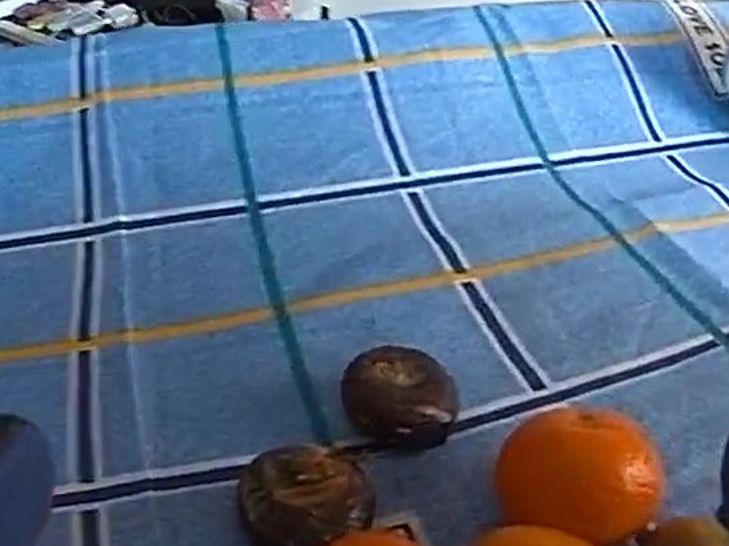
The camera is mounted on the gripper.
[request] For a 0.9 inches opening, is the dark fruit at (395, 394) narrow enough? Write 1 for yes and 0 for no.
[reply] 0
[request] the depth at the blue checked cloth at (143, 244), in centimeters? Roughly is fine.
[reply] The depth is 36 centimeters.
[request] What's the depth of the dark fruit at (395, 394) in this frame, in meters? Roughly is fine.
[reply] 0.25 meters.
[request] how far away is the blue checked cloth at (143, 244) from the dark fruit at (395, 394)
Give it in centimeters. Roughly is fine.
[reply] Looks like 16 centimeters.
